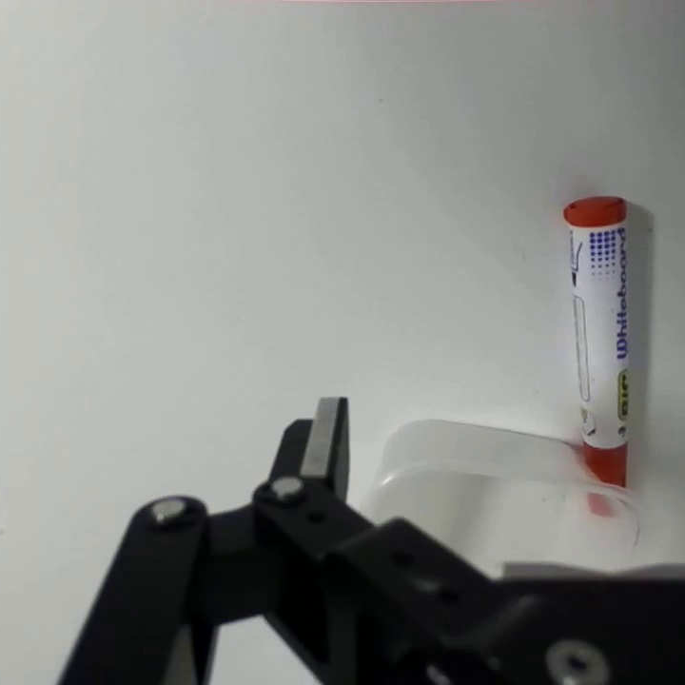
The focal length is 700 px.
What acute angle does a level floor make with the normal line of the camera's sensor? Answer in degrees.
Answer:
67
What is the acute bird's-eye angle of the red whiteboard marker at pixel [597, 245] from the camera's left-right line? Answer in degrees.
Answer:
79
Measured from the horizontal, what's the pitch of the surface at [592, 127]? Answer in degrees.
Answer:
0
